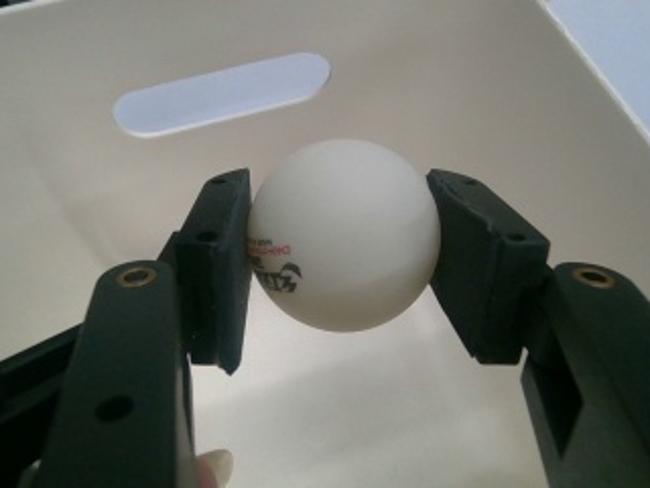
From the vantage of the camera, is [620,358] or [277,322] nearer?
[620,358]

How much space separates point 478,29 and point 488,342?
10.1cm

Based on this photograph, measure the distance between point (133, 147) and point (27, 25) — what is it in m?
0.057

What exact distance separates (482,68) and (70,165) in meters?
0.152

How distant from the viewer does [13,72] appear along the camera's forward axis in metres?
0.125

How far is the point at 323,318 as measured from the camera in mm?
103

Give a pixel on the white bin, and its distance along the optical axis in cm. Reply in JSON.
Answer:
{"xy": [11, 214], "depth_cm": 15.8}

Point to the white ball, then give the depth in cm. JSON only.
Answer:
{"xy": [344, 245], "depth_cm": 9.6}

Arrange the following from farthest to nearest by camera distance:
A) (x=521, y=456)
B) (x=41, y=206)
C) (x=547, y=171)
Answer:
(x=521, y=456), (x=41, y=206), (x=547, y=171)

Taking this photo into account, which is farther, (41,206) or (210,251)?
(41,206)

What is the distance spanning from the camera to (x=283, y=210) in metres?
0.099

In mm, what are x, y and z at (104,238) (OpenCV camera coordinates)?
(-104, -2, 202)

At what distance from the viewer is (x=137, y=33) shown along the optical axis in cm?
13.0

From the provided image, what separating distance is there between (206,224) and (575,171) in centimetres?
10.2

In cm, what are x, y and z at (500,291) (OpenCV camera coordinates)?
(3.3, 0.9, 8.5)

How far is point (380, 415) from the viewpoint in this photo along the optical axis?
0.698ft

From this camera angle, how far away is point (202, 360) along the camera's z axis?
0.088 meters

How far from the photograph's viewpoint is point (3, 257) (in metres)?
0.163

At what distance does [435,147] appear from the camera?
193 millimetres
